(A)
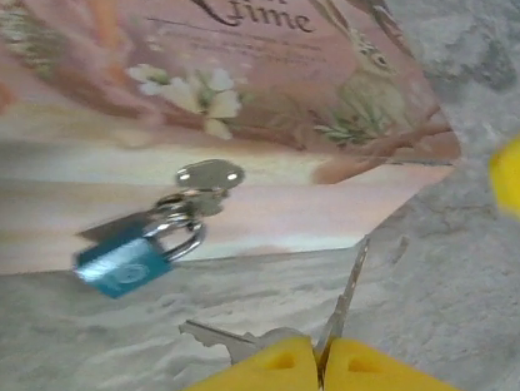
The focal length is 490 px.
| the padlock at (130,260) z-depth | 0.168m |
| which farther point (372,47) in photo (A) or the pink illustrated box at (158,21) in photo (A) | point (372,47) in photo (A) |
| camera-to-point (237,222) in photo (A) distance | 0.196m |
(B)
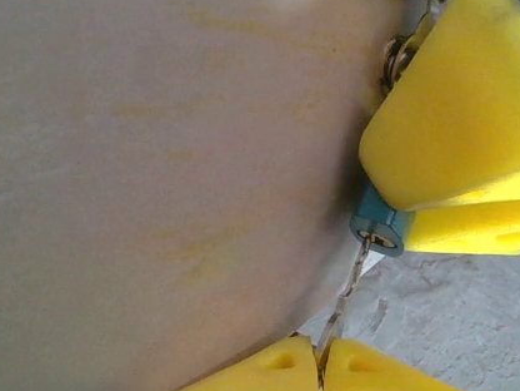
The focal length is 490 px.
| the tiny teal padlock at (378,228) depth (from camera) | 0.084m |
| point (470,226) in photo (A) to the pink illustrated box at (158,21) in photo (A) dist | 0.257m |
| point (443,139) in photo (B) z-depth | 0.071m |
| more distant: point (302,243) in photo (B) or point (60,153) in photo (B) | point (302,243) in photo (B) |
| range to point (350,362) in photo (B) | 0.081m |
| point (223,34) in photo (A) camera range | 0.173m |
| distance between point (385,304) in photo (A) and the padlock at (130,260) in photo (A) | 0.149m |
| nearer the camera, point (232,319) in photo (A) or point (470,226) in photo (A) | point (232,319) in photo (A) |
